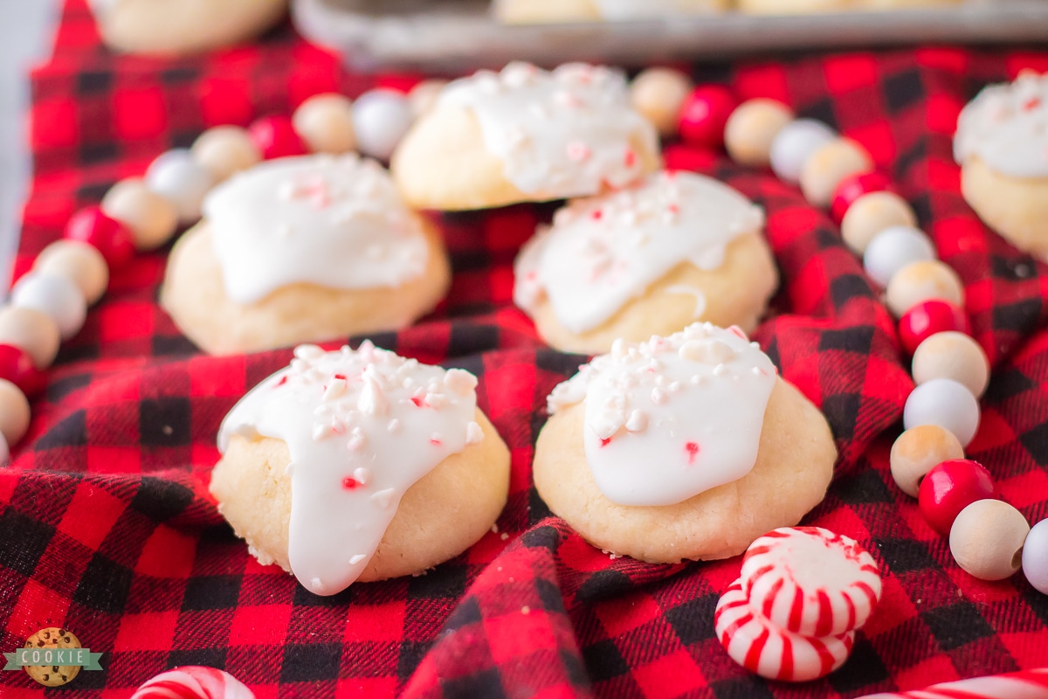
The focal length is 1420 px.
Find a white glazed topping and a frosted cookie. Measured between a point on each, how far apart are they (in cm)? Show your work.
White glazed topping: at (355, 447), depth ≈ 25.6 cm
Frosted cookie: at (682, 447), depth ≈ 25.6 cm
Difference in the image plane ≈ 5.9 cm
Depth difference = 25.6 - 25.6 = 0.0 cm
Distance = sqrt(difference in the image plane^2 + depth difference^2) = sqrt(5.9^2 + 0.0^2) = 5.9 cm
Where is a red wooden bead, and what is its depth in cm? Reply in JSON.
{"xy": [953, 492], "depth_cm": 26.0}
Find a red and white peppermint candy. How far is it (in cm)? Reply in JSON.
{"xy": [810, 581], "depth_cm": 23.5}
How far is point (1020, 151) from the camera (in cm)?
32.2
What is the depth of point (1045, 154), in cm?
31.6
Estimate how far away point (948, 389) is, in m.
0.279
